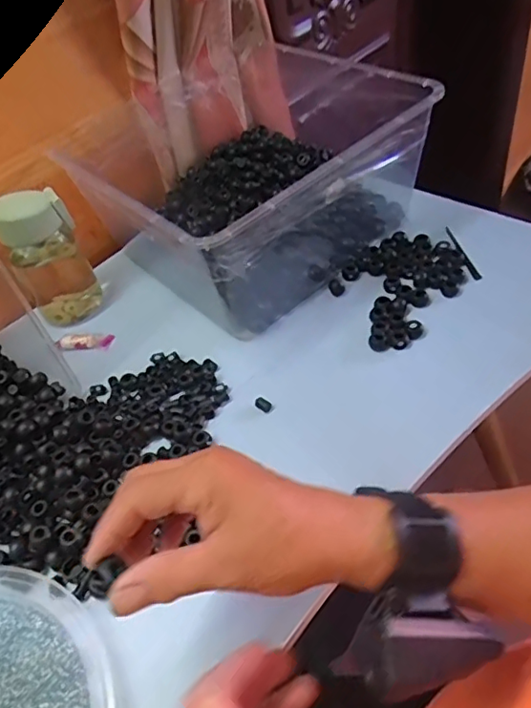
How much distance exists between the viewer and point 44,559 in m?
0.42

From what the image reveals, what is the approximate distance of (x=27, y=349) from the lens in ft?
1.80

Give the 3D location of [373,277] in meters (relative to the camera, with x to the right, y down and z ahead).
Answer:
(0.115, -0.082, 0.595)

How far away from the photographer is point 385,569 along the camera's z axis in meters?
0.28

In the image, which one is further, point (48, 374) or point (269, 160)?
point (269, 160)

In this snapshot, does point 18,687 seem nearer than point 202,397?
Yes

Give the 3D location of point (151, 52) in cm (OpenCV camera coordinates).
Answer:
(-13.0, -34.3, 63.8)

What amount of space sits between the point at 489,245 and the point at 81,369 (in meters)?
0.44

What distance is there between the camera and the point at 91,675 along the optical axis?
0.35 metres

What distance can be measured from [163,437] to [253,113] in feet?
1.65

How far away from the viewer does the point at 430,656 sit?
10.71 inches

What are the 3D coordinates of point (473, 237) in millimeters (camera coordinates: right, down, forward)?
(223, -125, 601)

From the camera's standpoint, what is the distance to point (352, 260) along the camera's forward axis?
606 mm

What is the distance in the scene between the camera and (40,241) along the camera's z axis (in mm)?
578

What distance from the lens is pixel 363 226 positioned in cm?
62.6

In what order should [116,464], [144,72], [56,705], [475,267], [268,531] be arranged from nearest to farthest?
[268,531] < [56,705] < [116,464] < [475,267] < [144,72]

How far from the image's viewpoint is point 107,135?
66.6 cm

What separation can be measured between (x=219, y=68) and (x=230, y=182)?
6.22 inches

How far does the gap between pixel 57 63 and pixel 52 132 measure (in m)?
0.07

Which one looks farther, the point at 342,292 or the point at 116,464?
the point at 342,292

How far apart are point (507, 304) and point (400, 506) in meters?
0.35

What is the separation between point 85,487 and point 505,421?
1249mm

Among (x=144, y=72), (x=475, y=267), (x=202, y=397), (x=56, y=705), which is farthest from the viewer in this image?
(x=144, y=72)
